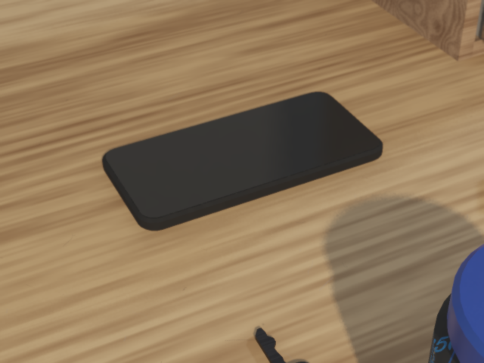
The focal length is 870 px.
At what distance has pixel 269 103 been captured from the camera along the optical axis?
0.518 metres

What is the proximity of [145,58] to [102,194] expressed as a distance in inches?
5.62

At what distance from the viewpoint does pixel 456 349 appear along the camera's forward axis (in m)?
0.254

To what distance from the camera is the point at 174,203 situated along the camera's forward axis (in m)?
0.431

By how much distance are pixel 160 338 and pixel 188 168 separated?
11.2 cm

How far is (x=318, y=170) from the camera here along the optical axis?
45.4 cm

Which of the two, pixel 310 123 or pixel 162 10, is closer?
pixel 310 123

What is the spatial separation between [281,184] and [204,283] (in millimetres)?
76

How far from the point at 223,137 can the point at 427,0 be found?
185mm

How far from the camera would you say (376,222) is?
16.94 inches

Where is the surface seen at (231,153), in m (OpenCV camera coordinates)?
(-0.005, -0.015, 0.465)

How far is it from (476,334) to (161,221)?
0.686ft

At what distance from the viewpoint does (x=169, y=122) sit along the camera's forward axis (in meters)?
0.504

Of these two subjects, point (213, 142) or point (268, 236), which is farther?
point (213, 142)

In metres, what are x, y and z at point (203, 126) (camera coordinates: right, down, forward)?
(-0.022, -0.031, 0.485)

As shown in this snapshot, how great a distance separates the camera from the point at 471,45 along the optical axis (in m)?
0.553

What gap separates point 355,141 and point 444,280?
0.347 ft

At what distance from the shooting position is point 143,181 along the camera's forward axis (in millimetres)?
445

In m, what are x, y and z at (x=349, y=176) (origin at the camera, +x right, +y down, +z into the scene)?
(0.057, -0.003, 0.460)

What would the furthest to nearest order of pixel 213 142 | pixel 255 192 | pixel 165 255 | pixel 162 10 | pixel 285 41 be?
pixel 162 10
pixel 285 41
pixel 213 142
pixel 255 192
pixel 165 255

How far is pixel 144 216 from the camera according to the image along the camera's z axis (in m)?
0.424

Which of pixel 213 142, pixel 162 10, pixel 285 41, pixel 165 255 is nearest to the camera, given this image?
pixel 165 255
